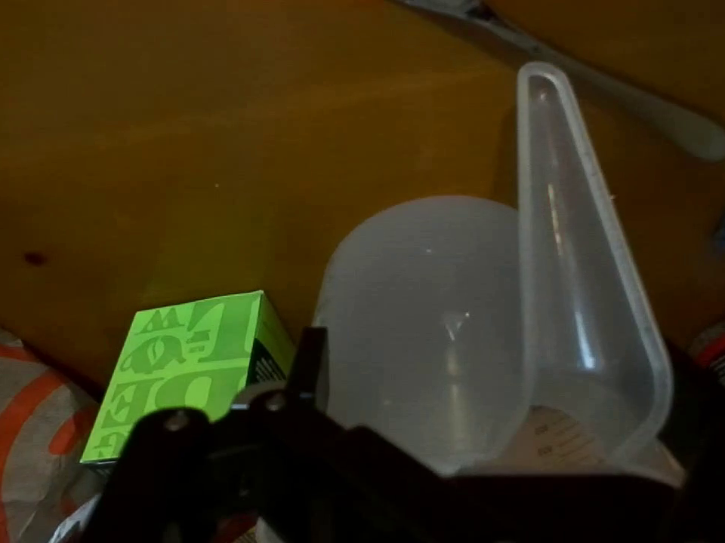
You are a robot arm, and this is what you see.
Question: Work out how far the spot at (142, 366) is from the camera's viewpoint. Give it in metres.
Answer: 0.250 metres.

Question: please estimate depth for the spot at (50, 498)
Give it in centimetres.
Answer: 26.7 centimetres.

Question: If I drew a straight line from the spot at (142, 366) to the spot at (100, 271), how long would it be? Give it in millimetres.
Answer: 51 millimetres.

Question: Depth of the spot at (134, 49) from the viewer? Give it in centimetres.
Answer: 18.7 centimetres.

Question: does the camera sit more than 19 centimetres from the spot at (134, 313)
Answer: Yes.

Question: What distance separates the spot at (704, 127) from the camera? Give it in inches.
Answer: 7.8 inches.

